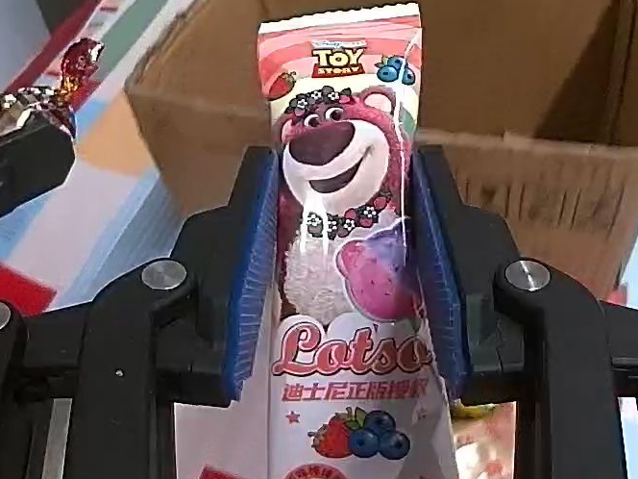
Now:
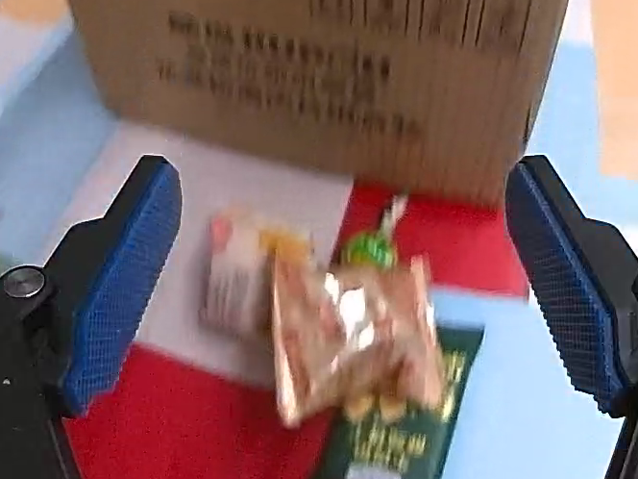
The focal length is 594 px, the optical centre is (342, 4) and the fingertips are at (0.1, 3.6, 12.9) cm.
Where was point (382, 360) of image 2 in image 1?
out of view
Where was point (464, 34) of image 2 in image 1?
[560, 218]
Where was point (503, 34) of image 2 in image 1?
[597, 216]
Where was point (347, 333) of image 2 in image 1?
out of view
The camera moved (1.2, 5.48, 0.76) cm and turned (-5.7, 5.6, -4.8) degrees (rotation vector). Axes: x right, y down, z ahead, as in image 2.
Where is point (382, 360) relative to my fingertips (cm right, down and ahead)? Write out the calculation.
Same point in image 1: out of view, so can't triangulate
Depth ≈ 18.8 cm
Right of the camera ≈ 1.5 cm
Down from the camera ≈ 12.9 cm
Offset = (right, down, depth) − fingertips = (1.5, 12.9, 18.8) − (0.1, 3.6, 12.9) = (1.4, 9.3, 5.9) cm
Between the fingers? no
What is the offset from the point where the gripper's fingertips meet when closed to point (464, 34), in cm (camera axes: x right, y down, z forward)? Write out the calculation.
Same point in image 1: (560, 218)
Lens distortion: too large to triangulate
Depth ≈ 21.1 cm
Right of the camera = (x − centre x) × depth ÷ focal length = (464 − 342) × 21.1 ÷ 594 = 4.3 cm
Down from the camera = (y − centre y) × depth ÷ focal length = (34 − 4) × 21.1 ÷ 594 = 1.1 cm
Offset = (right, down, depth) − fingertips = (4.3, 1.1, 21.1) − (0.1, 3.6, 12.9) = (4.2, -2.5, 8.2) cm
Between the fingers? no
